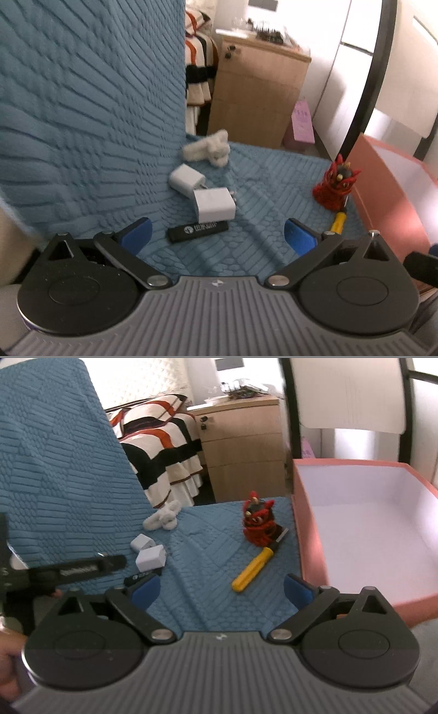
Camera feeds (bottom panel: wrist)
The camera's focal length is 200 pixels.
Is point column 170, row 546 farther from the camera than point column 178, row 419, or is it the other way around? point column 178, row 419
Of the empty box at column 353, row 467 and point column 124, row 396, which lies nearer to the camera? the empty box at column 353, row 467
Quick one: point column 210, row 490 nearer the lens than point column 333, row 484? Write 1 for yes and 0 for no. 0
Give me the range from the camera to point column 139, row 563. 14.5 inches
Please report the distance between the lens and point column 131, row 517. 17.8 inches
How far apart, point to point, are point column 210, row 490 and the empty box at column 353, row 467? 37.2 inches
Find the real distance, not the image one, between point column 131, row 517 and point column 333, row 484. 18.6 inches
